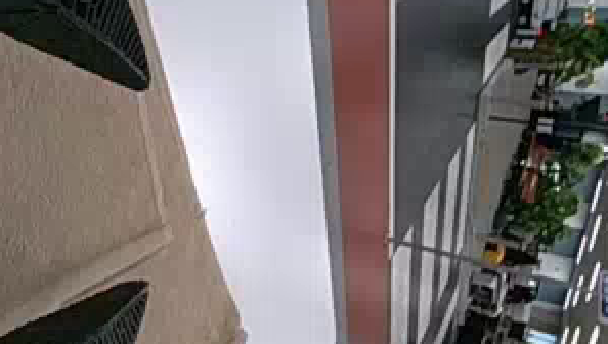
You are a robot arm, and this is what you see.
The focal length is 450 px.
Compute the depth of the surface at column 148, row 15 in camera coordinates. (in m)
0.336 m
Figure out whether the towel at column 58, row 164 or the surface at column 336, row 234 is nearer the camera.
the towel at column 58, row 164
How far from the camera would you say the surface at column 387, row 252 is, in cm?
363.8 cm
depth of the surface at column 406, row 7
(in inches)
128.2 in
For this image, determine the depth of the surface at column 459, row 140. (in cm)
551.0 cm
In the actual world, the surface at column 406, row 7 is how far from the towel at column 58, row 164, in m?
3.327 m
